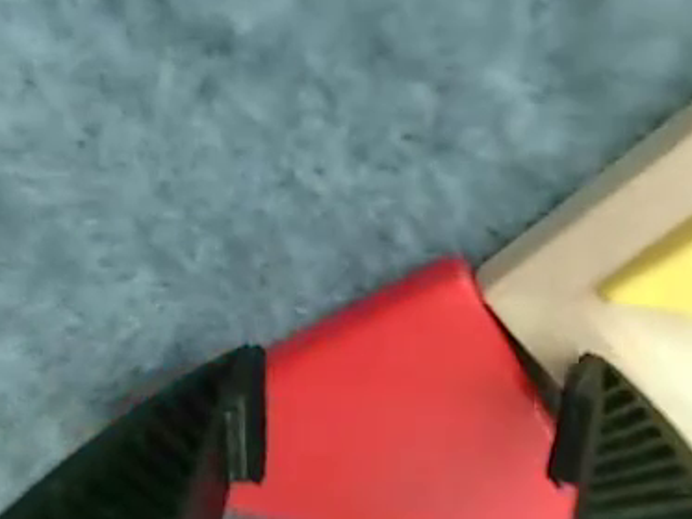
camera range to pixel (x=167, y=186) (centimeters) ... 12.2
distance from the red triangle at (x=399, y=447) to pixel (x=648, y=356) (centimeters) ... 4.0
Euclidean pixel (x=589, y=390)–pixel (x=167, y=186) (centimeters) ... 6.5
